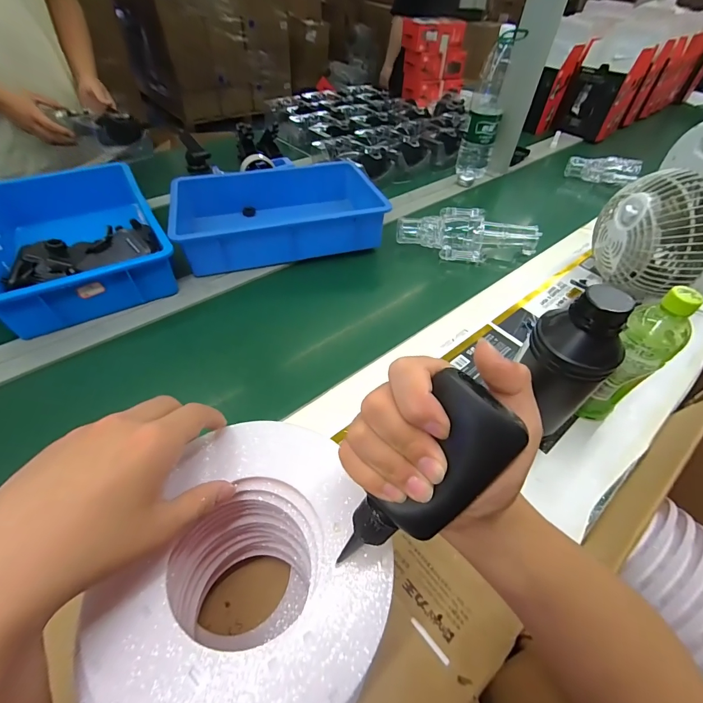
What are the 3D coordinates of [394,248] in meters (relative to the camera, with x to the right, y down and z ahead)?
(0.094, -0.225, 0.775)

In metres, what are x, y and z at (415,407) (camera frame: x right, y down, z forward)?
(0.032, 0.029, 0.179)

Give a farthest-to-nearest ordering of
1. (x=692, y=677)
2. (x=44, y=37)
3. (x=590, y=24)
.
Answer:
(x=590, y=24) > (x=44, y=37) > (x=692, y=677)

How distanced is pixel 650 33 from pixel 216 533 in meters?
1.83

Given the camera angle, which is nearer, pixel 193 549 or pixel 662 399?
pixel 193 549

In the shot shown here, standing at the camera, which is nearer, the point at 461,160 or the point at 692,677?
the point at 692,677

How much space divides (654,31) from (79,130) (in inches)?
69.67

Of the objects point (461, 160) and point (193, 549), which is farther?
point (461, 160)

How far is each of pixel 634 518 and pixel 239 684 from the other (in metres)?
0.40

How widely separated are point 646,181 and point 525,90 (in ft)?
1.65

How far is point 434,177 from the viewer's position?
3.531 ft

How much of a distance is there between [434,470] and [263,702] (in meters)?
0.16

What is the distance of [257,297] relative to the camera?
66.7 cm

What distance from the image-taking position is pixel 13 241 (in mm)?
744

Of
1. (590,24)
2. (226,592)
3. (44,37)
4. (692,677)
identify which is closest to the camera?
(692,677)

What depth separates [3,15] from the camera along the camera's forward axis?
30.24 inches

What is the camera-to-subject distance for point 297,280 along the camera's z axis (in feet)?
2.35

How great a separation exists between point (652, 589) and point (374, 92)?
4.967 ft

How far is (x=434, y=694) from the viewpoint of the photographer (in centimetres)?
31.1

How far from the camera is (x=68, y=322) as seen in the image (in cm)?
58.0

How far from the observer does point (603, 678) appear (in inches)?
9.56

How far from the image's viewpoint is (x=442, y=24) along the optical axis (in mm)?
1307

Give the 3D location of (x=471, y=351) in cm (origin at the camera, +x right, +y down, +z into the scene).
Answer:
(19.7, 0.0, 58.1)
